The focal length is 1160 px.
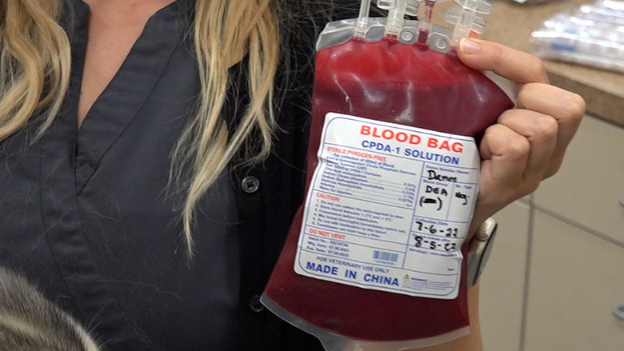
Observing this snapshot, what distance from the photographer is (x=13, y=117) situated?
47.2 inches

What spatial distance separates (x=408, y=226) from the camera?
0.90m

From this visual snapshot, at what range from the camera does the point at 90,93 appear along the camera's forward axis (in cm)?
122

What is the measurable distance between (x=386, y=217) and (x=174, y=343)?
35 centimetres

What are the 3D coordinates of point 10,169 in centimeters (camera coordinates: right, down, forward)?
(-30, -1, 119)

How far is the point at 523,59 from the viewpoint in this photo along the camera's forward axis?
91 cm

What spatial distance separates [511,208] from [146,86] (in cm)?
111

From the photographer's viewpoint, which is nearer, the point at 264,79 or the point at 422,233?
the point at 422,233

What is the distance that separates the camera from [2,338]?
93cm

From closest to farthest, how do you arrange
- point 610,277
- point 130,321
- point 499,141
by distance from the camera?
1. point 499,141
2. point 130,321
3. point 610,277

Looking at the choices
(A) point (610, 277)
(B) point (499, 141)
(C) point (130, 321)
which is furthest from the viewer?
(A) point (610, 277)

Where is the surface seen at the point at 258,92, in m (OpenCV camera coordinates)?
(-0.05, -0.08, 1.15)

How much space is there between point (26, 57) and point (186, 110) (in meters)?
0.18

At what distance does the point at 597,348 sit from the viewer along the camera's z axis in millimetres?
2111

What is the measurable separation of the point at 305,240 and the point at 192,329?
278 mm

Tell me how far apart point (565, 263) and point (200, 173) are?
1.13m

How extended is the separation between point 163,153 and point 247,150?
0.09 metres

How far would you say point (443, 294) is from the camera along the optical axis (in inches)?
36.6

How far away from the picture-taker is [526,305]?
2217mm

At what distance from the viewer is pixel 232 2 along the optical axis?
1.19 metres

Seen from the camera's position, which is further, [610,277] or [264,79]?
[610,277]

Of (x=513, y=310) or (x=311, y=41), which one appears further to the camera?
(x=513, y=310)

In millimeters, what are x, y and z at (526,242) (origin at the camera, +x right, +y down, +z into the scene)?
(400, 126, 2156)
